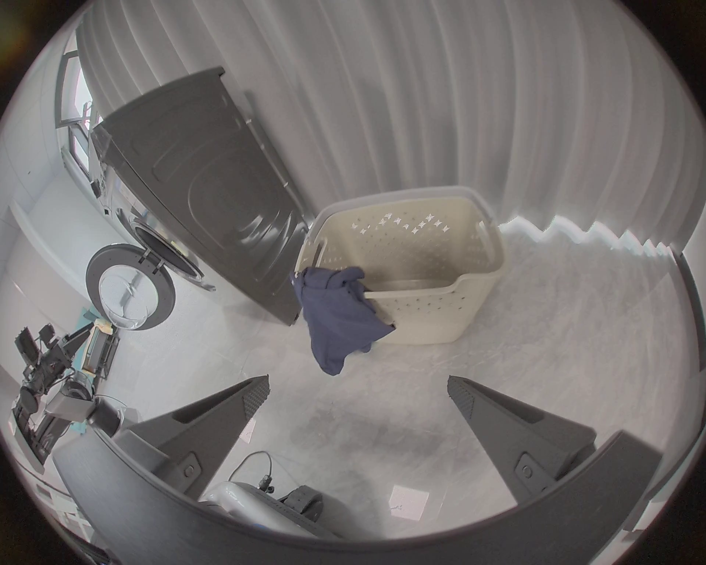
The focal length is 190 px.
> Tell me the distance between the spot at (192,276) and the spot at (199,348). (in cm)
49 cm
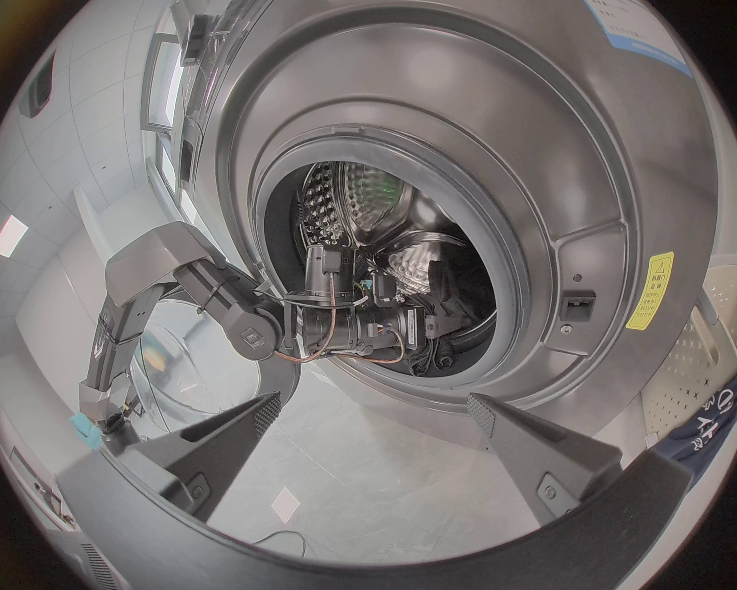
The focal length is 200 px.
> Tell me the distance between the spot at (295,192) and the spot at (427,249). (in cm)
33 cm
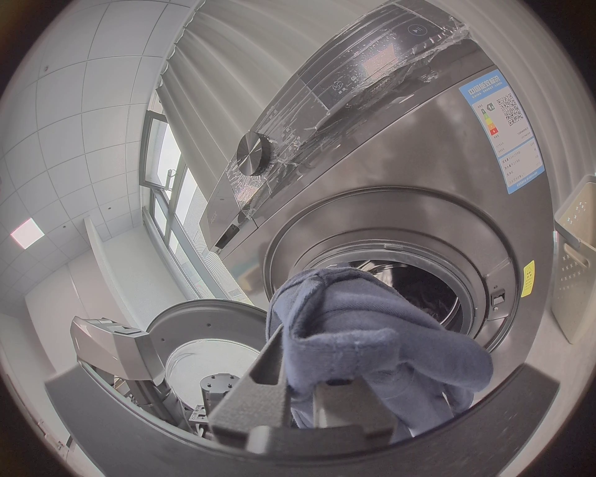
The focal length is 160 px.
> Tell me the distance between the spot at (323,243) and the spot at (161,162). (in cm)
300 cm
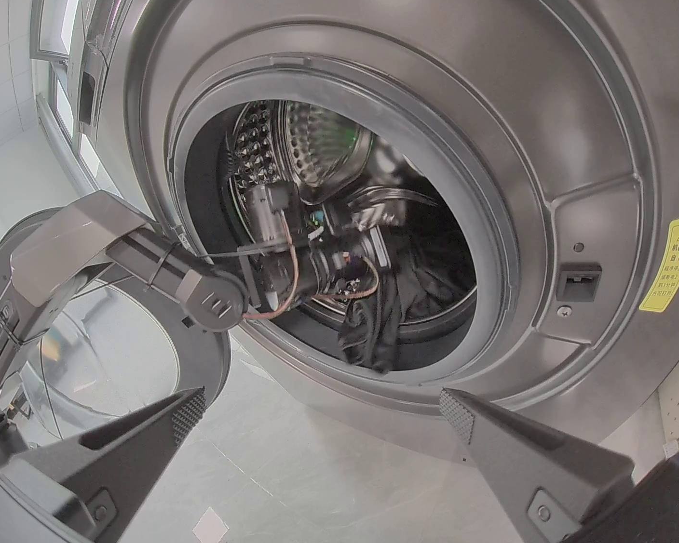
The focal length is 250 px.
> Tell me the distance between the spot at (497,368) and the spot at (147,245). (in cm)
30 cm
